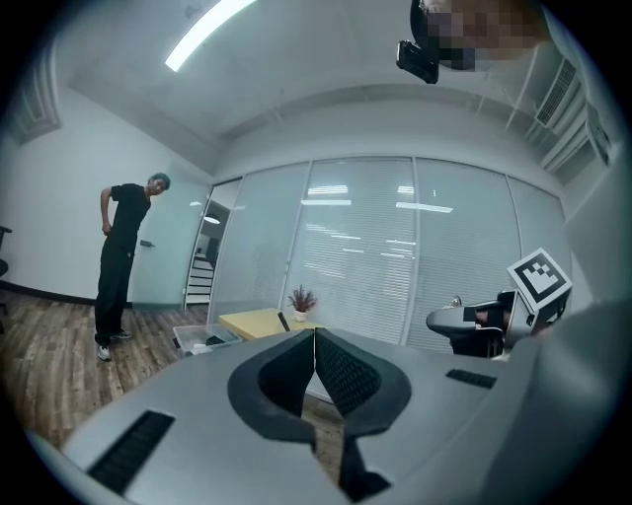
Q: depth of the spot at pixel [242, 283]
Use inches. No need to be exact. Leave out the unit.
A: 62
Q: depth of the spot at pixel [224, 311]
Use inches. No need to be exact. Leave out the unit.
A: 64
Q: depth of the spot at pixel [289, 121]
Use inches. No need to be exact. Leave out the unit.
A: 75
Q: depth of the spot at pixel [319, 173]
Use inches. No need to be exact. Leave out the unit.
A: 60
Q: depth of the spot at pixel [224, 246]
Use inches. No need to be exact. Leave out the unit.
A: 72
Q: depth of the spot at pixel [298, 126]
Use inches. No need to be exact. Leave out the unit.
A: 71
